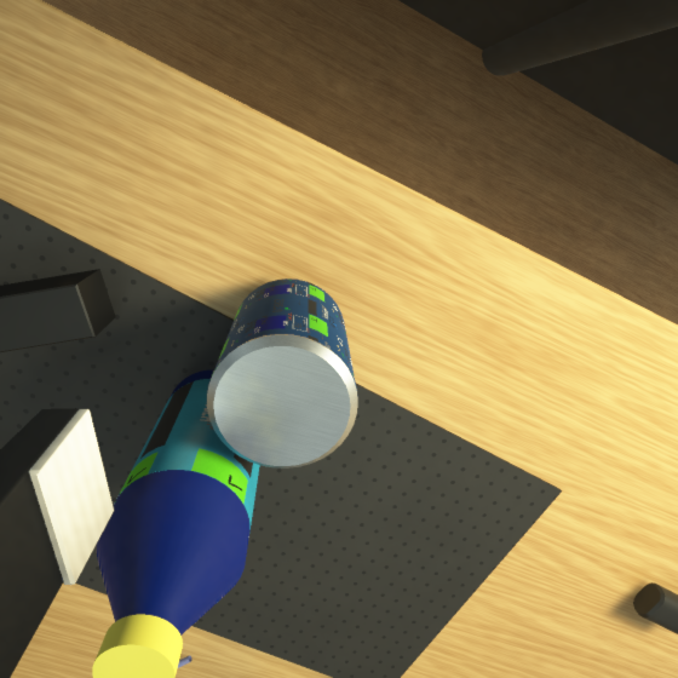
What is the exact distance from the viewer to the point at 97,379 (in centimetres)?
36.6

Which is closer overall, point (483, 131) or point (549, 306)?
point (549, 306)

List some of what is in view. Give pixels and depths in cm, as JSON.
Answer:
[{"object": "charger", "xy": [658, 605], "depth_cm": 44.9}, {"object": "can", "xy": [285, 378], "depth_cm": 25.2}, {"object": "block", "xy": [53, 310], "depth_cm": 30.8}, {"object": "bottle", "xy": [173, 536], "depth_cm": 23.0}]

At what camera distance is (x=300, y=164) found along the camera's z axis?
1.066 ft

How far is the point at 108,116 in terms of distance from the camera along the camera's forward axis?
310 mm

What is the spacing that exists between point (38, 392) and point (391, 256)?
0.260 meters

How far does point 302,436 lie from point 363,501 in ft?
0.573

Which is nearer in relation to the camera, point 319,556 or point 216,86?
point 319,556

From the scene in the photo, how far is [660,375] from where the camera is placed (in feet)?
1.286

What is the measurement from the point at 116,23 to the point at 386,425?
1.112m

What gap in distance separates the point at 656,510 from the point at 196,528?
15.22 inches

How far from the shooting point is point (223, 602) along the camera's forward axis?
0.445m

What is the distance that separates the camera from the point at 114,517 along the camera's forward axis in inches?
9.50

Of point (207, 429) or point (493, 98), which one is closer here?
point (207, 429)

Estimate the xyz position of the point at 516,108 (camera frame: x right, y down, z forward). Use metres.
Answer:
(0.397, -0.516, 1.192)

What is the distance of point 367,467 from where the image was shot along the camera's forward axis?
0.404 m

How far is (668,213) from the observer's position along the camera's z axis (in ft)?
4.256

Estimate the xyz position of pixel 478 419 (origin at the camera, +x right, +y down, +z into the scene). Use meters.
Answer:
(0.104, 0.060, 0.397)
